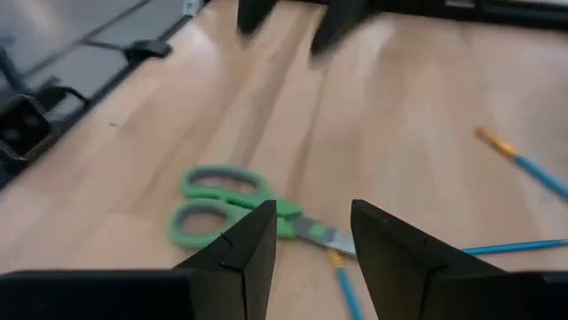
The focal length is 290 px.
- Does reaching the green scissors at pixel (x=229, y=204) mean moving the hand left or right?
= left
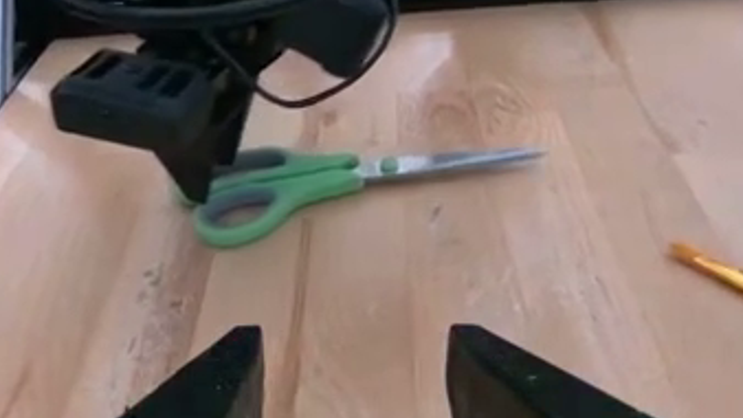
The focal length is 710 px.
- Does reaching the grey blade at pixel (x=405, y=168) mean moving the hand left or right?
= right
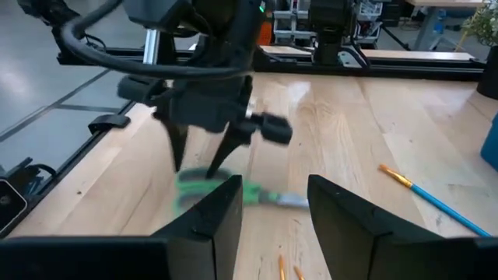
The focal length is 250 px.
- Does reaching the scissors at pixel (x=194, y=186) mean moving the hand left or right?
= left
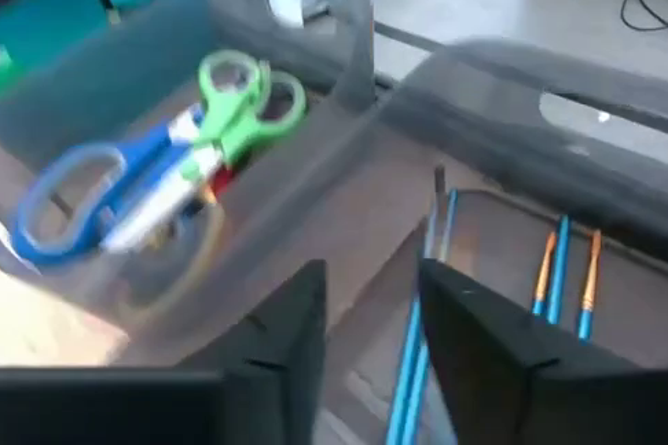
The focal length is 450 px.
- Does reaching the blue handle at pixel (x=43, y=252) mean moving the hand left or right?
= left
